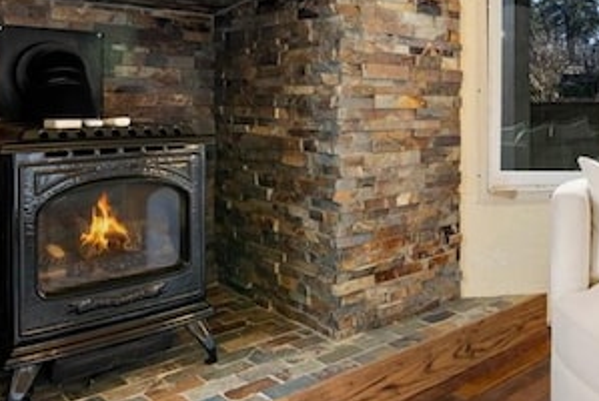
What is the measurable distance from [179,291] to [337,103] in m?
0.80

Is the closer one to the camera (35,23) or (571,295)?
(571,295)

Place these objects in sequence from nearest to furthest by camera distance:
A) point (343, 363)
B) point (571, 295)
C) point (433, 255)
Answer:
point (571, 295) → point (343, 363) → point (433, 255)

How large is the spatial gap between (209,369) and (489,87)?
5.21 ft

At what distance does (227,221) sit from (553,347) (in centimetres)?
157

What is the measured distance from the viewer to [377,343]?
87.1 inches

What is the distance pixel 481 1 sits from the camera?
98.9 inches

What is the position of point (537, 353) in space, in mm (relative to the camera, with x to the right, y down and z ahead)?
(958, 616, 2417)

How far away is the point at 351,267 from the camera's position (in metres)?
2.27

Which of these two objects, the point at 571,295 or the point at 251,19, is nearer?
the point at 571,295

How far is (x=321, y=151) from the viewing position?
225 centimetres

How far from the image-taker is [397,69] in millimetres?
2284

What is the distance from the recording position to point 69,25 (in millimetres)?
2454

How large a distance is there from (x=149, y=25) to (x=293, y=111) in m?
0.76

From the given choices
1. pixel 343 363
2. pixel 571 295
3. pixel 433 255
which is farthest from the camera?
pixel 433 255

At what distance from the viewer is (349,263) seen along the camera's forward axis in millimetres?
2270

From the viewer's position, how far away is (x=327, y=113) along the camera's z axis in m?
2.20

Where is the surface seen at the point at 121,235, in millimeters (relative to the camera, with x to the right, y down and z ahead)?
(-529, 93, 2103)

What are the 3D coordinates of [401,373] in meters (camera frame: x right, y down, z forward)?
(0.36, 0.58, 2.15)

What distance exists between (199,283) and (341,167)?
1.96ft

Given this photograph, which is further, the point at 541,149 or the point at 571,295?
the point at 541,149

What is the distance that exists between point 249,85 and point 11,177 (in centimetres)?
103

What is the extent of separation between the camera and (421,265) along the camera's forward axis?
2471 millimetres
